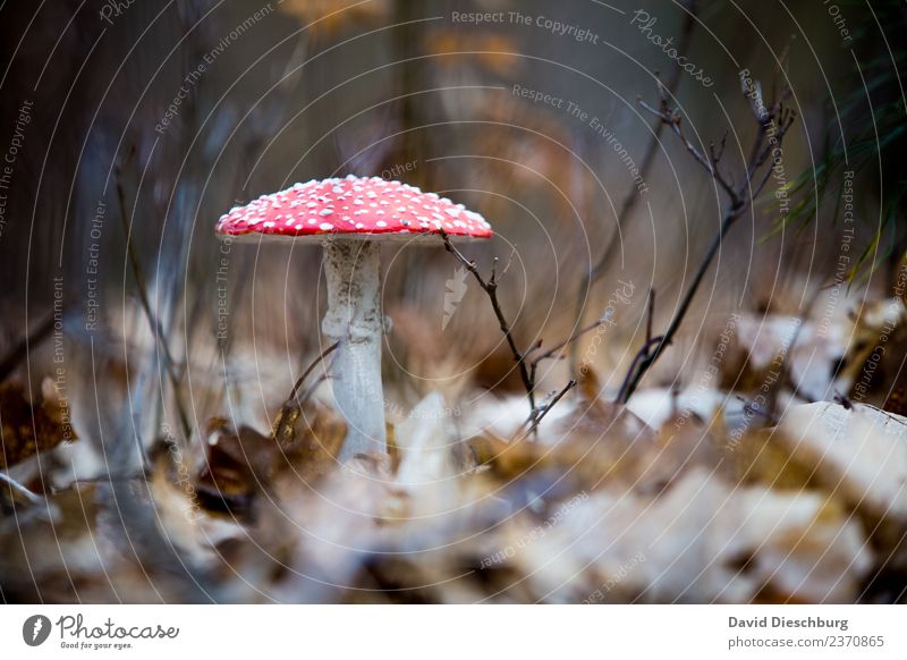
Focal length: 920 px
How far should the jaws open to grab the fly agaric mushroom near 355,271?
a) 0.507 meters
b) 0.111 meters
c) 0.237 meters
b) 0.111 meters
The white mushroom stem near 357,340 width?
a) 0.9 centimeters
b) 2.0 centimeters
b) 2.0 centimeters
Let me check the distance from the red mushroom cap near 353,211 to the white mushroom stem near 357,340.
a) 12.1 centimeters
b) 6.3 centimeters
b) 6.3 centimeters
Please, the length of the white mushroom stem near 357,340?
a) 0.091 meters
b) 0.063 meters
a) 0.091 meters
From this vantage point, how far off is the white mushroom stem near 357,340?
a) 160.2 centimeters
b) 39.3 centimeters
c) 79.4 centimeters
b) 39.3 centimeters
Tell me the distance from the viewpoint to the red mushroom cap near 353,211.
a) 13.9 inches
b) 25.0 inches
a) 13.9 inches
